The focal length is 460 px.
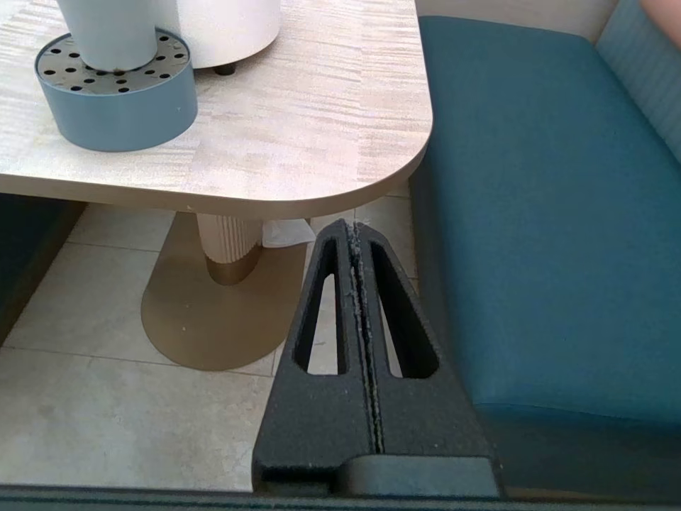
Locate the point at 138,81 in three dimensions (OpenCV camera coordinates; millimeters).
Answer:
(-154, -132, 336)

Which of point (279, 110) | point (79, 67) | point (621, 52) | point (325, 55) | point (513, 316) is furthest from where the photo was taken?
point (621, 52)

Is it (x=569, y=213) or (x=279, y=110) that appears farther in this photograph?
(x=569, y=213)

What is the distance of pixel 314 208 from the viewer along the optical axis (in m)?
0.345

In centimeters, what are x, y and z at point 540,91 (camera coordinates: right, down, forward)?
(45.9, -37.8, 108.6)

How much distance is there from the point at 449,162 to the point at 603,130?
0.380m

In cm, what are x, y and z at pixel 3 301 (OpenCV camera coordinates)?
(-74.4, 10.1, 94.7)

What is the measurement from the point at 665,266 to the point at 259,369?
2.600ft

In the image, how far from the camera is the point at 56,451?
86.2cm

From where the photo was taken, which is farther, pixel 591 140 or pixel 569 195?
pixel 591 140

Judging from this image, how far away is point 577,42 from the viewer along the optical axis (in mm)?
1281

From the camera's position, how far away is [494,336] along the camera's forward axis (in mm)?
636

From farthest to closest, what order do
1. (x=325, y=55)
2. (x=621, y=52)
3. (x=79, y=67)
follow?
1. (x=621, y=52)
2. (x=325, y=55)
3. (x=79, y=67)

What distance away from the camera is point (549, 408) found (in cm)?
59.0

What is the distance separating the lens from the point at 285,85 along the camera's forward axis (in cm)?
44.0

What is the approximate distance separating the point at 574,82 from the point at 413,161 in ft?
3.157

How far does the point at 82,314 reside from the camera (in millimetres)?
1056

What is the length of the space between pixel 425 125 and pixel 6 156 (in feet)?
1.144

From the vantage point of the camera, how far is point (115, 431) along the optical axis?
902mm

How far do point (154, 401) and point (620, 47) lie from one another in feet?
4.729

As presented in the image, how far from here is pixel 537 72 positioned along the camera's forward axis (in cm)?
114.9

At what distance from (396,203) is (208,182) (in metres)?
1.133

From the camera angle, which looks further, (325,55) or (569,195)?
(569,195)
